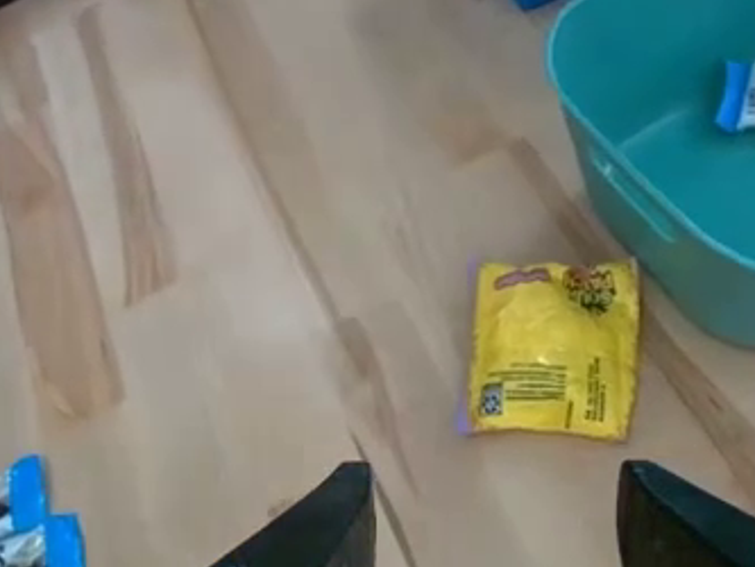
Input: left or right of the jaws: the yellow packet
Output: right
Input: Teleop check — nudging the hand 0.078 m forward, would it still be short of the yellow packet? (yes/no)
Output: Yes.
